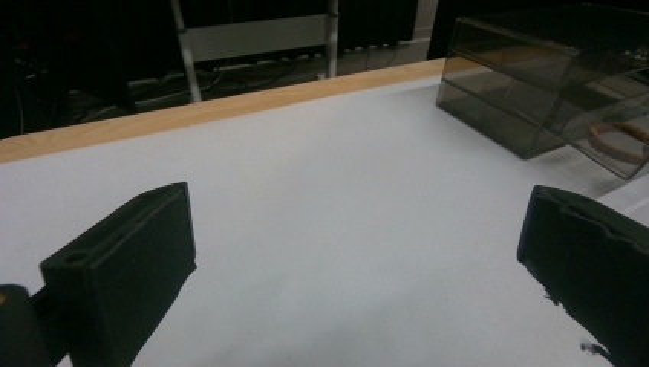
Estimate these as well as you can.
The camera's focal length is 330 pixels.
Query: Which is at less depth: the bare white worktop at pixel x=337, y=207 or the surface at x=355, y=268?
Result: The surface at x=355, y=268.
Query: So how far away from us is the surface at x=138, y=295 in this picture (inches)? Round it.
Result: 3 inches.
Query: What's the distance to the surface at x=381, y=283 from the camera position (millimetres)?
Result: 214 millimetres.
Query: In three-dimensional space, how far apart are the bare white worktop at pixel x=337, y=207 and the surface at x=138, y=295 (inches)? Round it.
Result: 8 inches.
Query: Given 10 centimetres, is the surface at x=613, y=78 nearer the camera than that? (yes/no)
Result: No.
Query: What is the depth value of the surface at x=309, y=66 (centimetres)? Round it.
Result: 218 centimetres.
